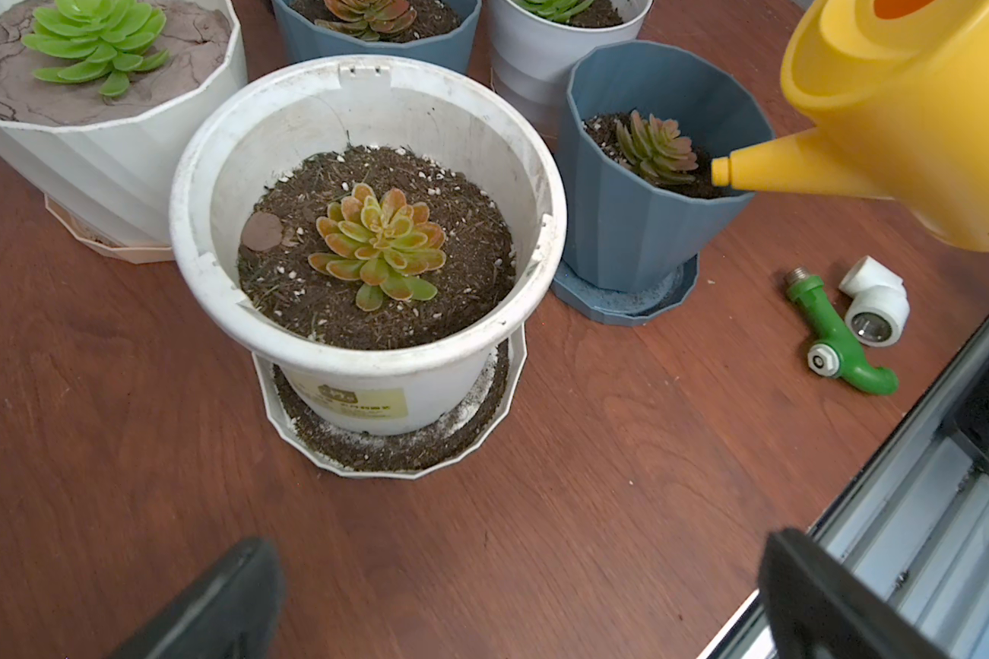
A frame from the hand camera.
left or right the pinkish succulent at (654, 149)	right
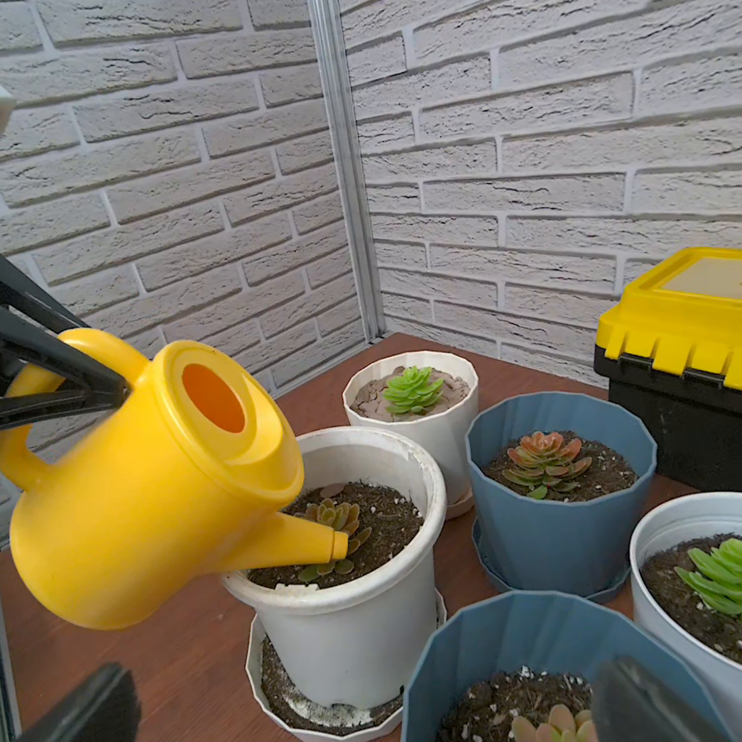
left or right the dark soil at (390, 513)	right
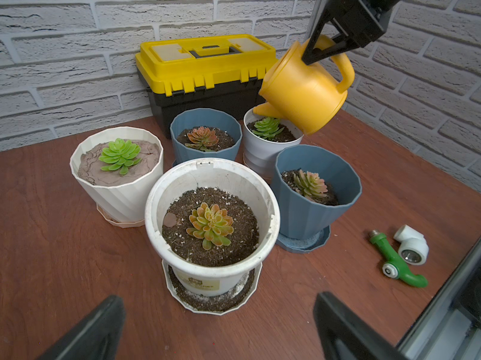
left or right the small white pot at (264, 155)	right
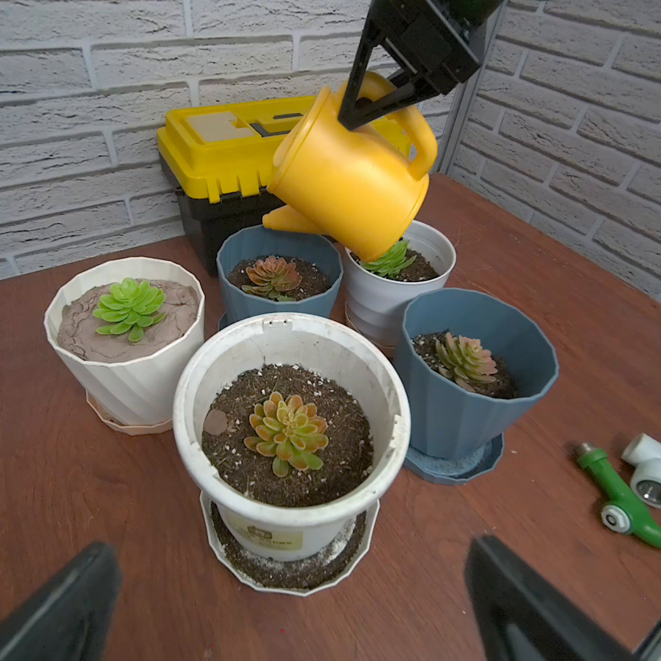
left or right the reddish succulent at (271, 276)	left
